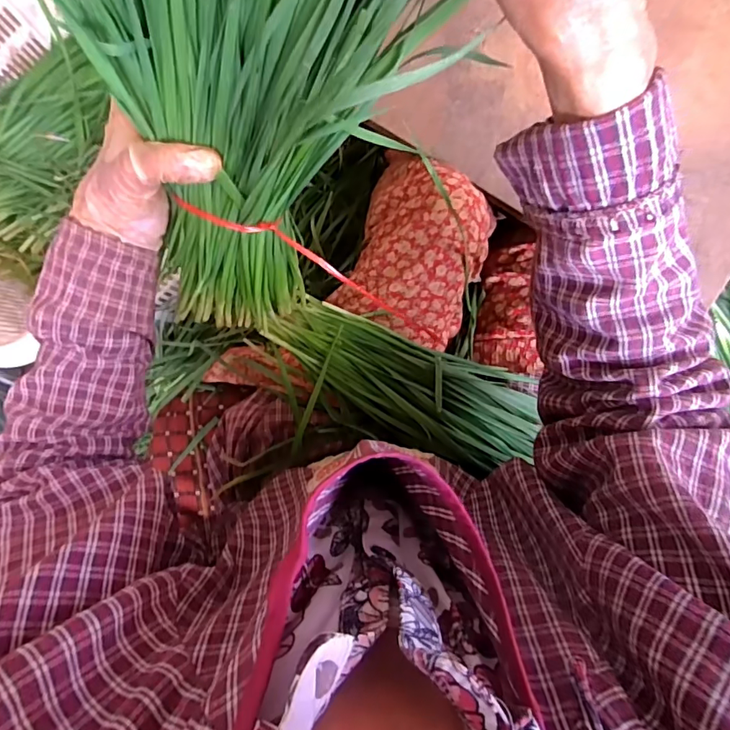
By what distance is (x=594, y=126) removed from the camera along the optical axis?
19.1 centimetres

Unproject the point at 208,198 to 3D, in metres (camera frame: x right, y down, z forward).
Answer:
(-0.101, -0.107, 0.311)

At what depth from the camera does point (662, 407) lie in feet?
0.846

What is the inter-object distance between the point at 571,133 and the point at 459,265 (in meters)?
0.264

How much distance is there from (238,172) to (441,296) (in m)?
0.244

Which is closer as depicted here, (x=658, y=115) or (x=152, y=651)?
(x=658, y=115)

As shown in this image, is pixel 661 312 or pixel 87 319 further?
pixel 87 319

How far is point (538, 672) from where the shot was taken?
0.644ft

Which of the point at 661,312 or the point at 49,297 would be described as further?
the point at 49,297

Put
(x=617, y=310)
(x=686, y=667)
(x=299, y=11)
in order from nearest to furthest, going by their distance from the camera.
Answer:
(x=686, y=667) → (x=299, y=11) → (x=617, y=310)

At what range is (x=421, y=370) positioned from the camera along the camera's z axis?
0.448 metres

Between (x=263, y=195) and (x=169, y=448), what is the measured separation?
0.406 metres

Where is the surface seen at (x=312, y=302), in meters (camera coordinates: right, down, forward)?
(-0.048, -0.058, 0.448)

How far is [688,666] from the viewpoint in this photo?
17.5 centimetres

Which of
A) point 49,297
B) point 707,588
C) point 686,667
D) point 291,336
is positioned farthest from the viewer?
point 291,336

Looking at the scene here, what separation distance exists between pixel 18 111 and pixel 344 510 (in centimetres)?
79.2

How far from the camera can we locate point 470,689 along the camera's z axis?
0.513ft

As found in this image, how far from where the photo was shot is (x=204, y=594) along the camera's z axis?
0.869 feet

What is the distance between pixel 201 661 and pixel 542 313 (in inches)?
10.78

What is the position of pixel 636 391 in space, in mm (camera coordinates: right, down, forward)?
(151, 15, 262)

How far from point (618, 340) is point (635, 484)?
0.248ft

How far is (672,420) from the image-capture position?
26.5cm

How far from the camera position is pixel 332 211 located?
0.681 metres
